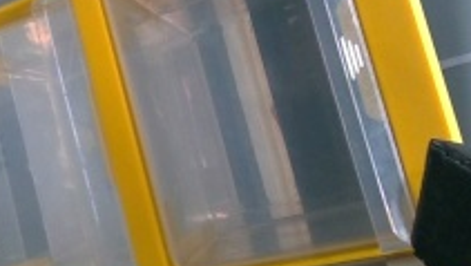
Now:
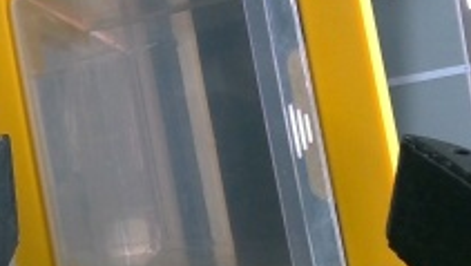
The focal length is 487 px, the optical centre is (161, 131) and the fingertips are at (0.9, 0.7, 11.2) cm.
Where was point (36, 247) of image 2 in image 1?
[138, 189]
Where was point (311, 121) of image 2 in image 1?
[360, 50]
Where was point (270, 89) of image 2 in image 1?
[324, 26]
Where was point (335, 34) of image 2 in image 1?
out of view
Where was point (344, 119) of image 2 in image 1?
[391, 45]
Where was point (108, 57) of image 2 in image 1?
[176, 37]
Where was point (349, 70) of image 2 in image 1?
[392, 4]
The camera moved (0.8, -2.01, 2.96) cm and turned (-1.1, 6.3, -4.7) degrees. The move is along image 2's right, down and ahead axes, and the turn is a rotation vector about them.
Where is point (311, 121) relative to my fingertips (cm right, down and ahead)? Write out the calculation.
Same point in image 1: (360, 50)
Lens distortion: small
Corrected for the turn = (360, 50) rotated by (1.1, -6.3, 4.7) degrees = (307, 58)
Disparity in y = 58 - 121 = -63 px
Pixels from centre = 58 - 131 = -73 px
Depth = (focal length * move down - pixels from centre * move ahead) / disparity = (487 * (-2.01) - (-73) * 2.96) / (-63) = (-978.87 - (-216.08)) / (-63) = -762.79 / (-63) = 12.1 cm
Right of the camera = (x - centre x) * depth / focal length = (311 - 161) * 12.1 / 487 = 3.7 cm
Down from the camera = (y - centre y) * depth / focal length = (121 - 131) * 12.1 / 487 = -0.2 cm
From the fingertips = (right, down, depth) - fingertips = (3.7, -0.2, 12.1) - (0.9, 0.7, 11.2) = (2.8, -0.9, 0.9) cm
Between the fingers? maybe
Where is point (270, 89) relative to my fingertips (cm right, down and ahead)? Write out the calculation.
Same point in image 1: (324, 26)
Lens distortion: small
Corrected for the turn = (324, 26) rotated by (1.1, -6.3, 4.7) degrees = (275, 31)
Disparity in y = 31 - 89 = -58 px
Pixels from centre = 31 - 131 = -100 px
Depth = (focal length * move down - pixels from centre * move ahead) / disparity = (487 * (-2.01) - (-100) * 2.96) / (-58) = (-978.87 - (-296)) / (-58) = -682.87 / (-58) = 11.8 cm
Right of the camera = (x - centre x) * depth / focal length = (270 - 161) * 11.8 / 487 = 2.6 cm
Down from the camera = (y - centre y) * depth / focal length = (89 - 131) * 11.8 / 487 = -1.0 cm
From the fingertips = (right, down, depth) - fingertips = (2.6, -1.0, 11.8) - (0.9, 0.7, 11.2) = (1.7, -1.7, 0.6) cm
Between the fingers? maybe
